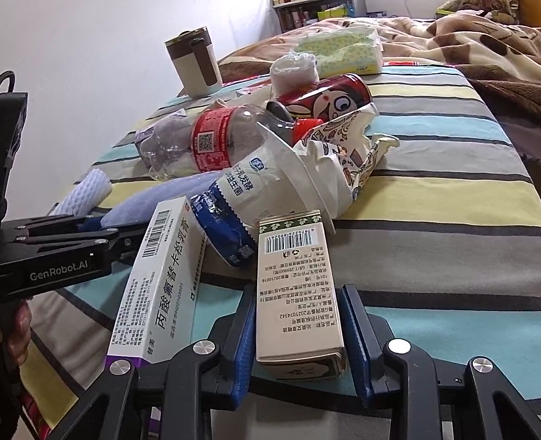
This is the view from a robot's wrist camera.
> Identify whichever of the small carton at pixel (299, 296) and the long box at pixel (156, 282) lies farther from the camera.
The long box.
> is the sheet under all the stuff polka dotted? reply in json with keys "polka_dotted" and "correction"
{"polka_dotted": false, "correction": "the sheet is striped, not polka dotted"}
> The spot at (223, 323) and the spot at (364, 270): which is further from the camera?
The spot at (364, 270).
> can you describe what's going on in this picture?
a black two-jawed gripper is reaching toward a can-like item covered in printed text, lying on a cloth with wide bands of colour. behind it there's a messy pile with a clear plastic bottle, crumpled packaging and a drink can. a rumpled blanket is in the background, and part of a hand shows at the left edge.
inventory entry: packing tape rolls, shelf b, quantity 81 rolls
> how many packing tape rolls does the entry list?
81 rolls
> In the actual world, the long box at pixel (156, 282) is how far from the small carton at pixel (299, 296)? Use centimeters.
6.7 centimetres.
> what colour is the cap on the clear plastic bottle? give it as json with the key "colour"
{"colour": "red"}
